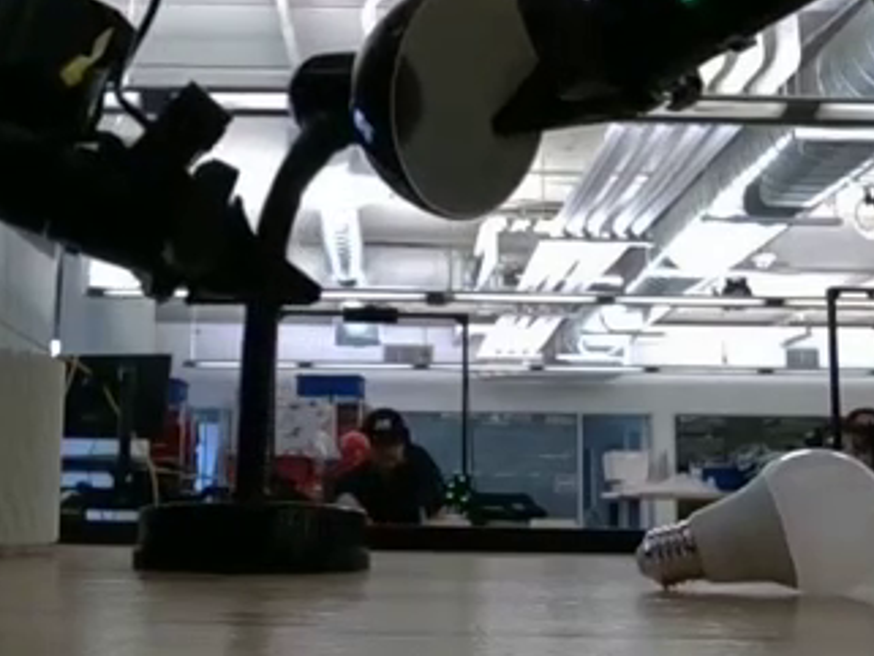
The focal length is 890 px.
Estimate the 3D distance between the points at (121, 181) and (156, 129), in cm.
3.6
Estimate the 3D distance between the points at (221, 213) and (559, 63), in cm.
17.5
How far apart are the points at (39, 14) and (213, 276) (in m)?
0.167
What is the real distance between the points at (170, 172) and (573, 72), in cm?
22.0
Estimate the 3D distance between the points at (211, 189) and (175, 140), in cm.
8.0
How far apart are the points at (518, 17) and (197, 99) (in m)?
0.184
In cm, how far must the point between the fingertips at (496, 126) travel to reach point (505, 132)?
1.1
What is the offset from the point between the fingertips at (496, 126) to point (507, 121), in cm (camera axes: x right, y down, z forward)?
0.5, 0.1, -1.3
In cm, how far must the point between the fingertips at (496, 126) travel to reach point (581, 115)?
7.8
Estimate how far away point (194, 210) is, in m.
0.430
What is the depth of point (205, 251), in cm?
43.2
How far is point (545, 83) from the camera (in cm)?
42.3
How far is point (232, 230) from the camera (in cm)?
48.7
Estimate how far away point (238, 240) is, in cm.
50.6
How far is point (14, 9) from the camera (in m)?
0.488
